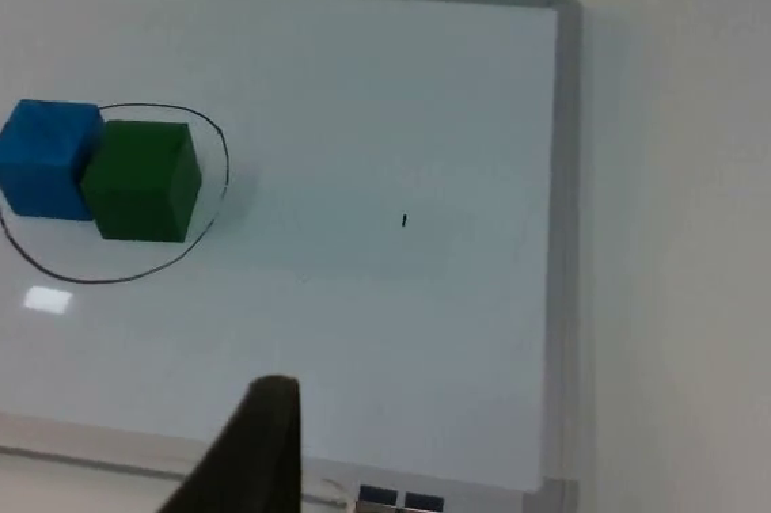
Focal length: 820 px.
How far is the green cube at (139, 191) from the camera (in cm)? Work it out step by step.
Physical span ≈ 6.8 cm
Edges: (138, 238), (143, 120)
Apparent span = √((143 − 138)² + (238 − 120)²) = 118 px
Distance = focal length × physical span ÷ apparent span = 820 × 6.8 ÷ 118 = 47.3 cm
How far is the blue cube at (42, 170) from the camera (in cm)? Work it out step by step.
Physical span ≈ 6.7 cm
Edges: (39, 215), (47, 102)
Apparent span = √((47 − 39)² + (215 − 102)²) = 113 px
Distance = focal length × physical span ÷ apparent span = 820 × 6.7 ÷ 113 = 48.6 cm
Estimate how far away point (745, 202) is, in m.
0.48
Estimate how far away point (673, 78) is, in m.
0.56
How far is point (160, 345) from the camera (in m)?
0.44
